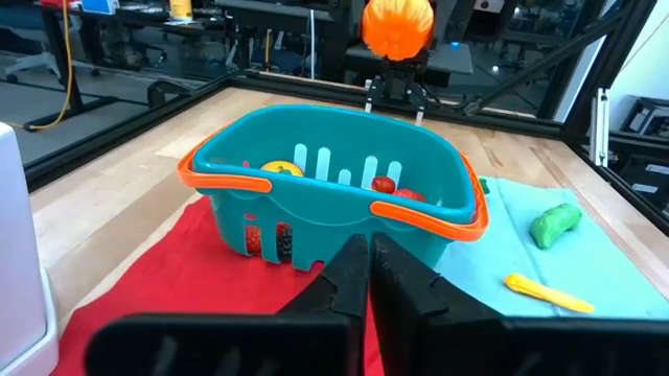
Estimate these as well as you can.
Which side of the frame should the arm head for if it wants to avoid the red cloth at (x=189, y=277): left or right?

Right

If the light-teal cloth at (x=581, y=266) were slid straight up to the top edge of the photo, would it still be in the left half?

No

